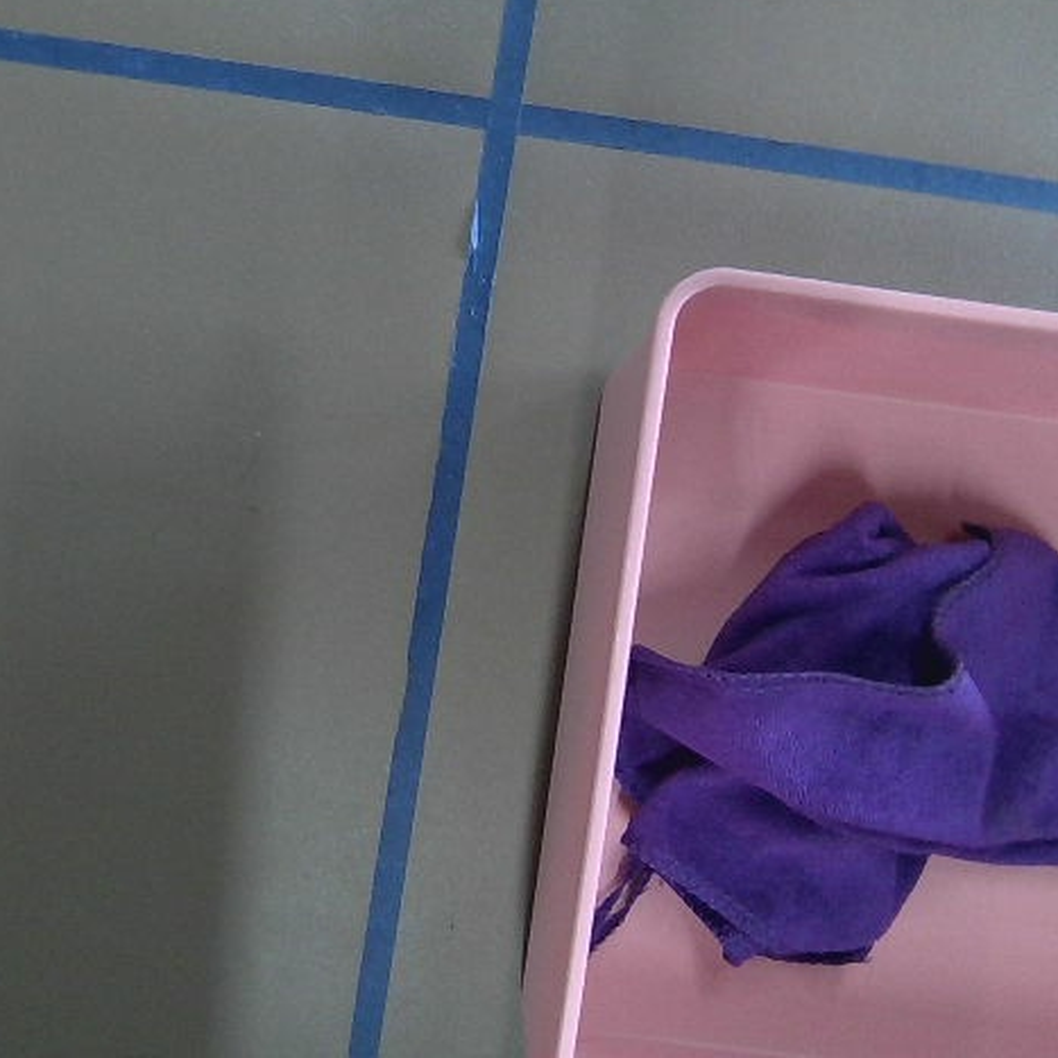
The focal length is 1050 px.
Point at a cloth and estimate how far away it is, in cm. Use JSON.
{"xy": [864, 762], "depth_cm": 30.3}
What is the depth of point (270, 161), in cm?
34.6
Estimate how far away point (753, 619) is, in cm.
32.3
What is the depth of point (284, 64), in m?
0.34
